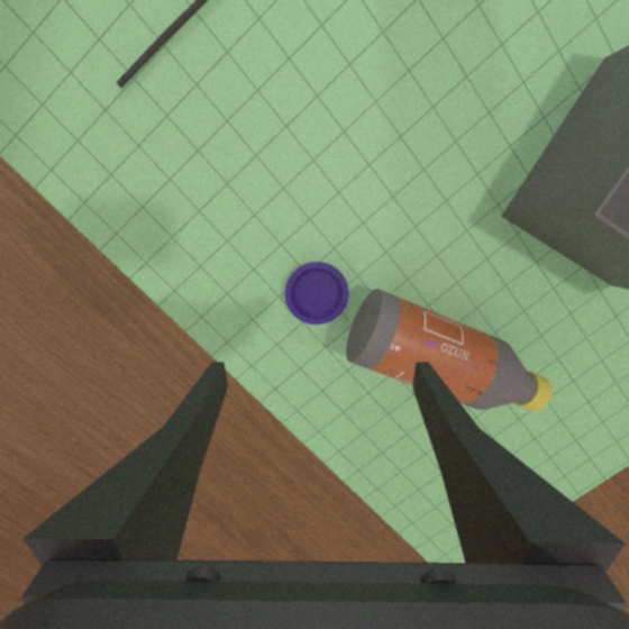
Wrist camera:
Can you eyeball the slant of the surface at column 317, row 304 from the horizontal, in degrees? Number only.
0
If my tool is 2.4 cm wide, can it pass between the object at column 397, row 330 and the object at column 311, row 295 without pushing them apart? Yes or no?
no
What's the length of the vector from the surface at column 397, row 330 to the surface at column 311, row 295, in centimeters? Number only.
8.1
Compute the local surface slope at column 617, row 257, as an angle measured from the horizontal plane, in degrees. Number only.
90
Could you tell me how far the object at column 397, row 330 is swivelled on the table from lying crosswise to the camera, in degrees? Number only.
23
